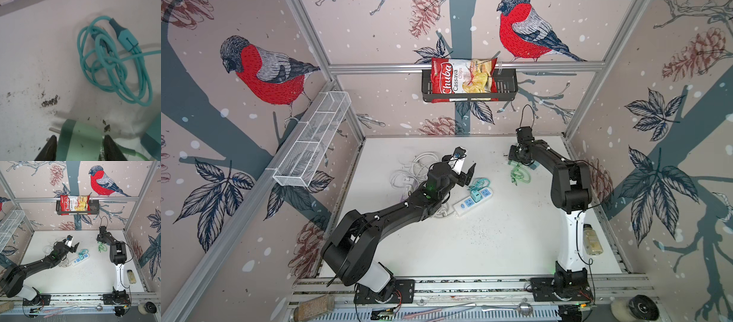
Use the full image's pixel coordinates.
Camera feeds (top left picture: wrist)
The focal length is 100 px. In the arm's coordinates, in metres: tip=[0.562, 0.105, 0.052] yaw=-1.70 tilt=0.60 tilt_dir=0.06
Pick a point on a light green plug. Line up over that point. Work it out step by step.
Light green plug: at (79, 143)
Going straight down, the gripper lands at: (81, 135)
Offset right in the image ≈ -0.001 m
Offset up in the image ≈ -0.008 m
Image right, in the arm's axes = (cos(yaw), sin(yaw)) = (cos(-1.70), sin(-1.70)) = (-0.129, -0.992)
Image up, in the arm's axes = (-sin(yaw), cos(yaw)) = (0.992, -0.129)
Move = offset right × image right + offset up × image up = -0.001 × (-0.129, -0.992) + (-0.008) × (0.992, -0.129) = (-0.008, 0.002) m
Goal = tip + move = (0.562, 0.105) + (-0.008, 0.002) = (0.554, 0.107) m
Length of the move = √((-0.008)² + 0.002²) = 0.008 m
Already lined up (within 0.02 m)? 0.008 < 0.02, so yes
